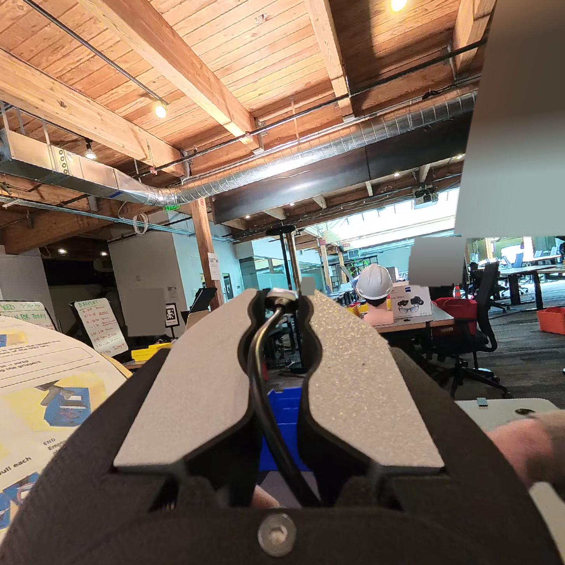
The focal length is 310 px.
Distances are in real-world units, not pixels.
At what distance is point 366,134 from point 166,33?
2.21 meters

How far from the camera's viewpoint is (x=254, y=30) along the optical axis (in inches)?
122.99

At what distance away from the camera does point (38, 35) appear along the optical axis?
2.75 metres

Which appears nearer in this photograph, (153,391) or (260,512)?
(260,512)

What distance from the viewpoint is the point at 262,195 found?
4997mm

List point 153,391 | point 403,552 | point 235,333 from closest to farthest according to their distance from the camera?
1. point 403,552
2. point 153,391
3. point 235,333

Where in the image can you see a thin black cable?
(262,369)

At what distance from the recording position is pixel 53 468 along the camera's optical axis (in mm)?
57

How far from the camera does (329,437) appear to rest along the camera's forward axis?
0.06 m

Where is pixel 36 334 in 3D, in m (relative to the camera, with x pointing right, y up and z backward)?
(-0.348, -0.077, -0.431)

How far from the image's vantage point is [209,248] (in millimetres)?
5006

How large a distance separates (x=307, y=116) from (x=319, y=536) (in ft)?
15.94

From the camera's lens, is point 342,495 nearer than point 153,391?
Yes

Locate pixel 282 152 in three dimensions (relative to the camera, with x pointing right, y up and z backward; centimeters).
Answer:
(-0.5, 159.5, -419.4)

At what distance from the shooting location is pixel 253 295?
11.8cm

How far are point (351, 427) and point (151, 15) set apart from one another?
3.46 m

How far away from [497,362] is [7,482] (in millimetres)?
3842

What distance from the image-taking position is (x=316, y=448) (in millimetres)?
66
